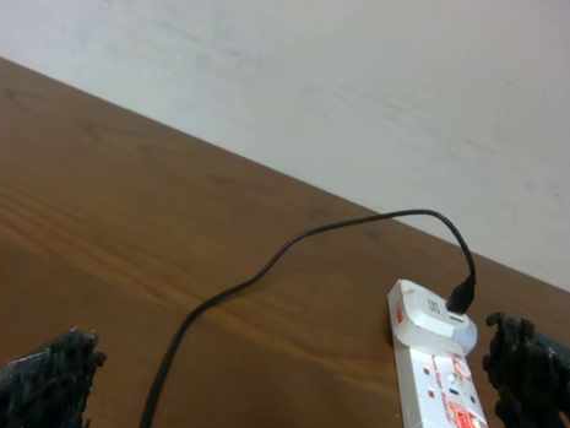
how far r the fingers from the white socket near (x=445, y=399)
It measures 26.0 centimeters.

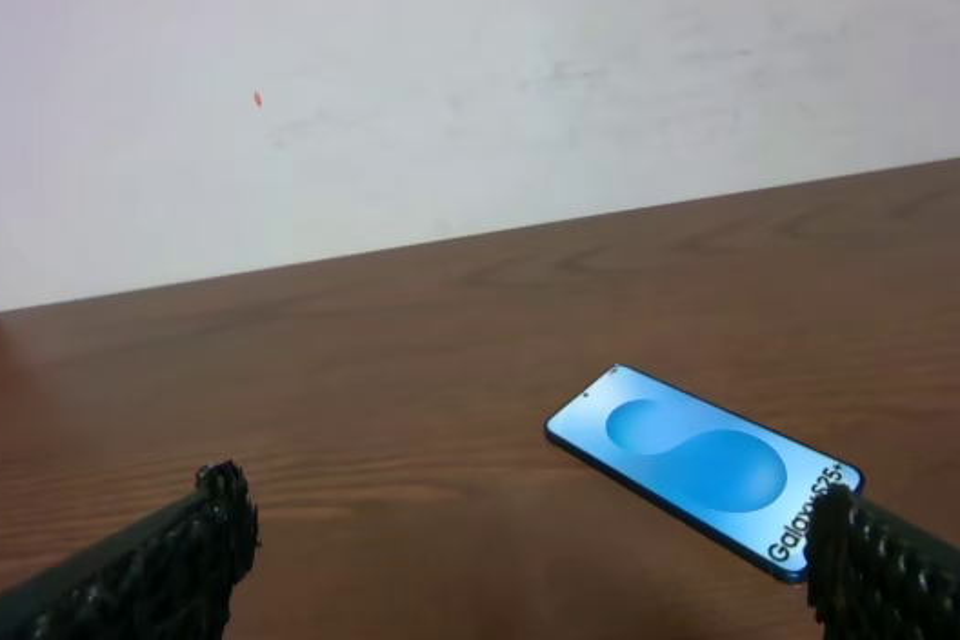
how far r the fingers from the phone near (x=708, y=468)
It measures 23.2 centimeters.

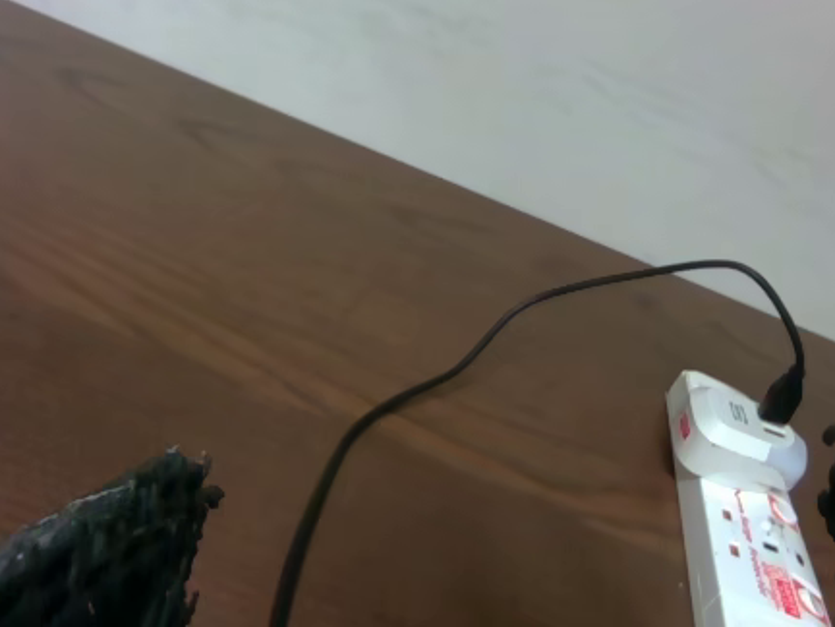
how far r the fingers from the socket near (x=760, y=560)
It measures 25.8 centimeters.

